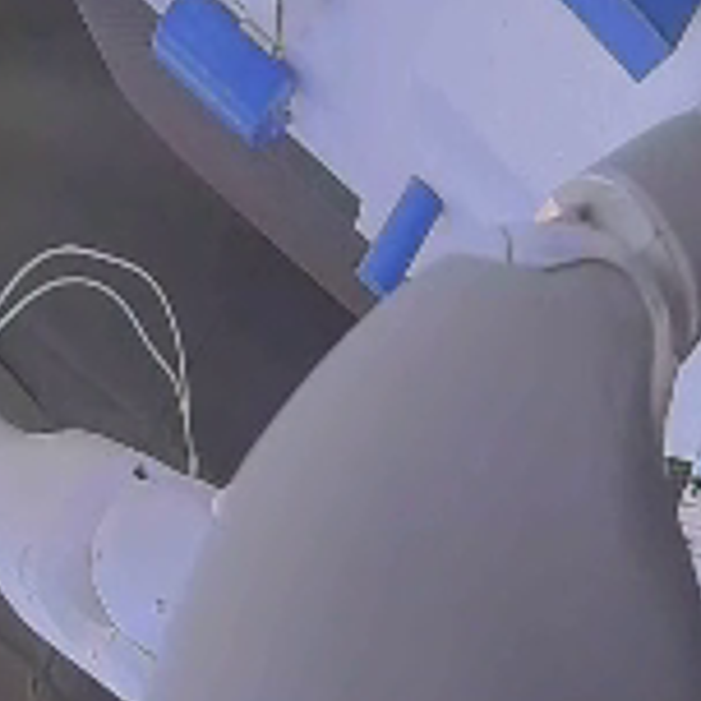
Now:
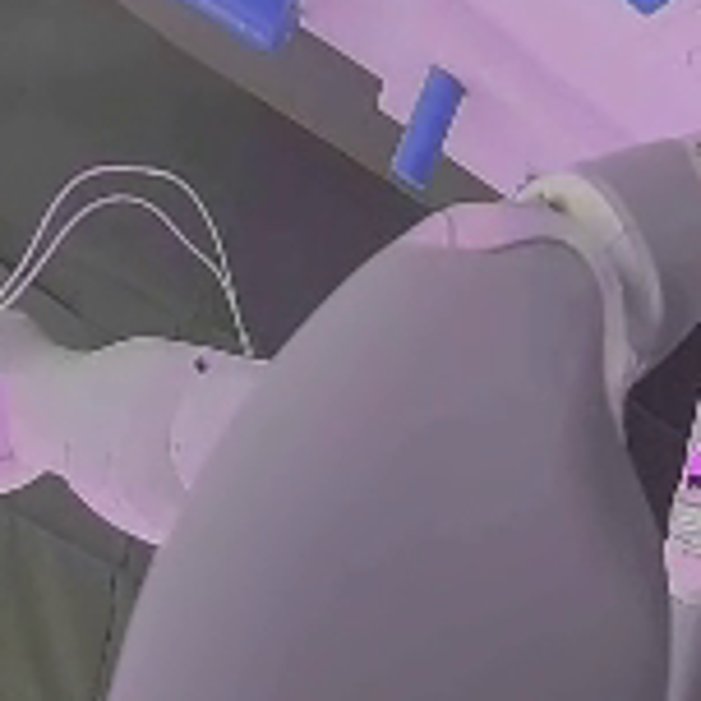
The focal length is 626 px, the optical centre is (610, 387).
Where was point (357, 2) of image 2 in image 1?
[342, 106]
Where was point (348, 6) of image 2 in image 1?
[333, 111]
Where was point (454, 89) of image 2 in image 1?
[430, 204]
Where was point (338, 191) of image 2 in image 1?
[305, 319]
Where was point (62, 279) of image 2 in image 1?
[19, 353]
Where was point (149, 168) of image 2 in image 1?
[121, 260]
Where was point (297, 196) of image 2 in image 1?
[268, 327]
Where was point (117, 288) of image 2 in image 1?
[78, 381]
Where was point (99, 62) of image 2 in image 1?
[91, 150]
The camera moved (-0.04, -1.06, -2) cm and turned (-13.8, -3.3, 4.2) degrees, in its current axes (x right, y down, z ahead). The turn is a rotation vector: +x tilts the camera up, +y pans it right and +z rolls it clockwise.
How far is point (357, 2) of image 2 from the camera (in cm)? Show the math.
In image 1: (342, 106)
Lens distortion: too large to triangulate
Depth ≈ 23.8 cm
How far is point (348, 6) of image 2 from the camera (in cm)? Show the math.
In image 1: (333, 111)
Lens distortion: too large to triangulate
Depth ≈ 24.9 cm
